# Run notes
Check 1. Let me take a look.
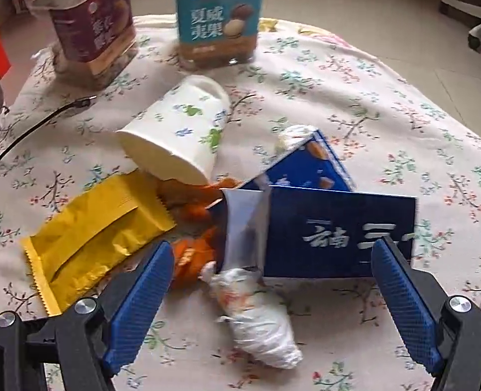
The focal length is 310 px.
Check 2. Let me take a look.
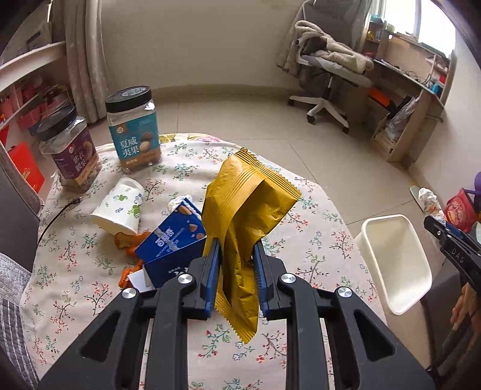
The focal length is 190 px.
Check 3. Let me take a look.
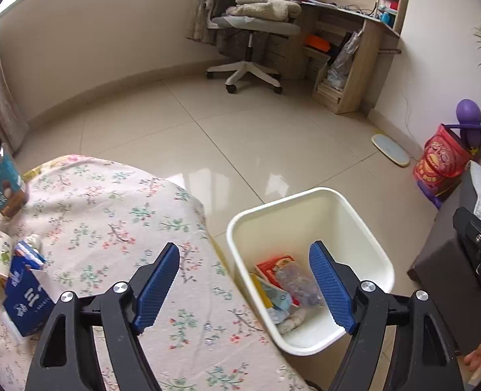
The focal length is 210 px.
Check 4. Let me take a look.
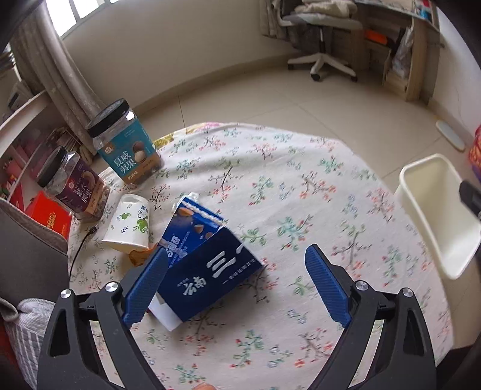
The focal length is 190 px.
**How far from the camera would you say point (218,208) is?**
271 mm.

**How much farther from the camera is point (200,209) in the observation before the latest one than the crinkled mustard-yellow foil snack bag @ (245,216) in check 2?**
276 mm.

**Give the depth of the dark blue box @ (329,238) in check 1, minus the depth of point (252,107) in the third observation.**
-910 mm.

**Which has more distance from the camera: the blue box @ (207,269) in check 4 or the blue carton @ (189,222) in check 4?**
The blue carton.

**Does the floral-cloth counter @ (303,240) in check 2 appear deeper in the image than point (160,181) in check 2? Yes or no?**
No.

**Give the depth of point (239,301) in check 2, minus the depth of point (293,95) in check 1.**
-223 mm.

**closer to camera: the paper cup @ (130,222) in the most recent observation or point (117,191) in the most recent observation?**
The paper cup @ (130,222) in the most recent observation.

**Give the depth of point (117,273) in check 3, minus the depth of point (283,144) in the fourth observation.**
-90 mm.

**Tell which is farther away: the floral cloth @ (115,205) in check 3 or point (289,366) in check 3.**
The floral cloth @ (115,205) in check 3.

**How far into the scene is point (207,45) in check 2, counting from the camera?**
1039 mm.

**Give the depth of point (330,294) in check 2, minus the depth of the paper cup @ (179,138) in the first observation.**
-158 mm.

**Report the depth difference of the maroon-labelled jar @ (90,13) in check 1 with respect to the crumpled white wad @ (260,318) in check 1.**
55 mm.

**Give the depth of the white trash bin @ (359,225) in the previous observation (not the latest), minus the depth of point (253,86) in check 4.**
-788 mm.

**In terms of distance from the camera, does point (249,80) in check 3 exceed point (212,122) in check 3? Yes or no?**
Yes.

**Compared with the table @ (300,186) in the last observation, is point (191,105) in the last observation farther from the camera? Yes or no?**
Yes.

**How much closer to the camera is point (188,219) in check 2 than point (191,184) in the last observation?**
67 mm.

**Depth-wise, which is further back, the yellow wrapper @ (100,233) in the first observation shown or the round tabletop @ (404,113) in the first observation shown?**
The round tabletop.

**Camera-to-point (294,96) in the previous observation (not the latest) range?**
1282 mm.

